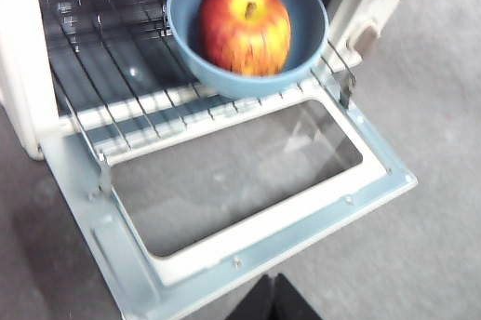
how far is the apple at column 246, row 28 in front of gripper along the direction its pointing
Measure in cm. About 24.4 centimetres
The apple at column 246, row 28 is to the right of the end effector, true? No
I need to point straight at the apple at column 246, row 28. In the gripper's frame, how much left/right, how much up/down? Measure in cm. Left by 2.3 centimetres, up by 6.9 centimetres
